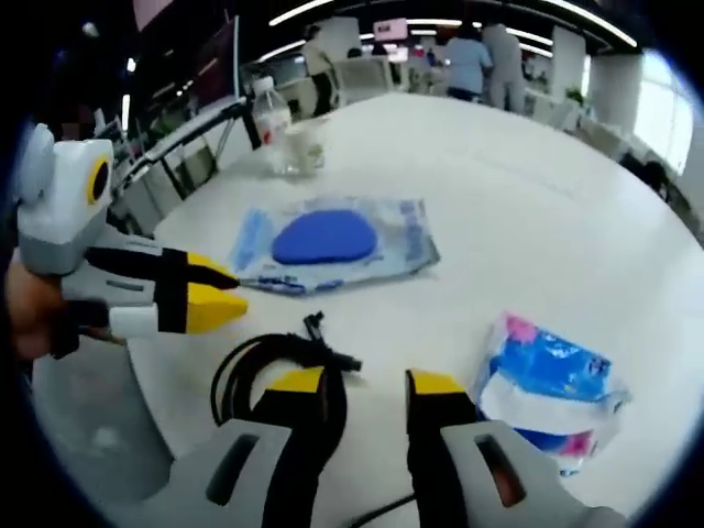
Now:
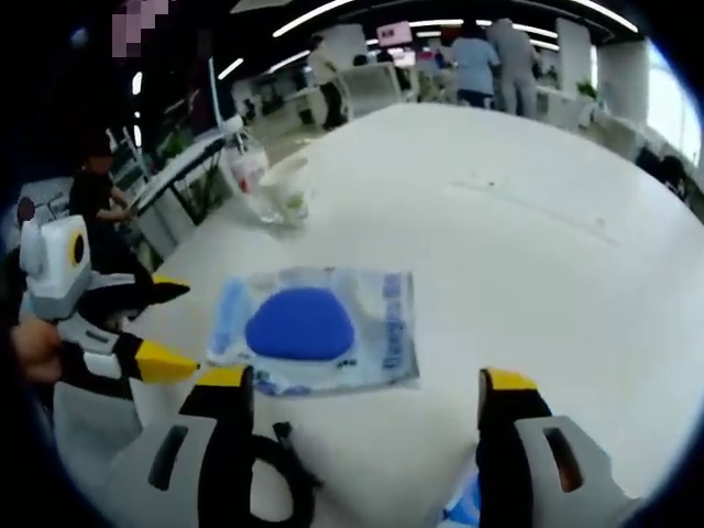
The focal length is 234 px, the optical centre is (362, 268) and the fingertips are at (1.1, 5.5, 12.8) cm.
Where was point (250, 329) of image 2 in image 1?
[276, 245]
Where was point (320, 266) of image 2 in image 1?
[341, 196]
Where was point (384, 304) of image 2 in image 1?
[402, 217]
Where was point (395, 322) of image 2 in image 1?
[414, 226]
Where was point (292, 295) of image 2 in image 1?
[316, 216]
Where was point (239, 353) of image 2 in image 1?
[264, 265]
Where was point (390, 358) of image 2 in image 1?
[412, 252]
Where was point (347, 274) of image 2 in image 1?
[367, 200]
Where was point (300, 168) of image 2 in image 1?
[321, 125]
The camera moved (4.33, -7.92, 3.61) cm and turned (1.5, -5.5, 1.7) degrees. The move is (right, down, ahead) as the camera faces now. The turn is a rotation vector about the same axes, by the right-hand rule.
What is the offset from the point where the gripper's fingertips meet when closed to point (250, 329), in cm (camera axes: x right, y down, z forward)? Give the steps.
Same point in image 1: (276, 245)
Lens distortion: too large to triangulate
Depth ≈ 21.2 cm
Right of the camera ≈ -11.4 cm
Down from the camera ≈ 6.2 cm
From the fingertips = (right, down, depth) - fingertips = (-11.4, 6.2, 21.2) - (1.1, 5.5, 12.8) = (-12.5, 0.7, 8.4) cm
Between the fingers? no
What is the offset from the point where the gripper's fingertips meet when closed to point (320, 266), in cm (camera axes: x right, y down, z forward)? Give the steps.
Same point in image 1: (341, 196)
Lens distortion: small
With the camera's turn undone = (341, 196) rotated by (-1.5, 5.5, -1.7) degrees = (362, 203)
Disparity in y = 203 - 266 = -63 px
Pixels from centre = 203 - 268 = -65 px
Depth = (focal length × move down - pixels from centre × move ahead) / disparity = (234 × (-7.92) - (-65) × 3.61) / (-63) = (-1853.28 - (-234.65)) / (-63) = -1618.63 / (-63) = 25.7 cm
Right of the camera = (x - centre x) × depth / focal length = (320 - 362) × 25.7 / 234 = -4.6 cm
Down from the camera = (y - centre y) × depth / focal length = (266 - 268) × 25.7 / 234 = -0.2 cm
From the fingertips = (right, down, depth) - fingertips = (-4.6, -0.2, 25.7) - (1.1, 5.5, 12.8) = (-5.7, -5.7, 12.9) cm
Between the fingers? no
